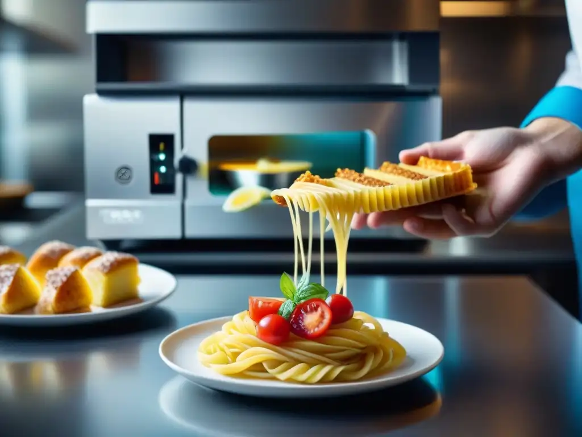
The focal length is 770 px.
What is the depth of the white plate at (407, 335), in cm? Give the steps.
Edge pixels: (159, 356), (441, 360)
Real size ~ 32.4 cm
Apparent size = sqrt((441 - 159)**2 + (360 - 356)**2) = 282 px
Distance = focal length * real size / apparent size = 770 * 32.4 / 282 = 88.5 cm
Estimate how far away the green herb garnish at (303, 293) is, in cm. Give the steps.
Edge pixels: (281, 292), (328, 292)
Real size ~ 5.8 cm
Apparent size = 328 - 281 = 47 px
Distance = focal length * real size / apparent size = 770 * 5.8 / 47 = 95.0 cm
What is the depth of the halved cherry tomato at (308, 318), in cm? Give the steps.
Edge pixels: (290, 318), (332, 318)
Real size ~ 4.9 cm
Apparent size = 332 - 290 = 42 px
Distance = focal length * real size / apparent size = 770 * 4.9 / 42 = 89.8 cm
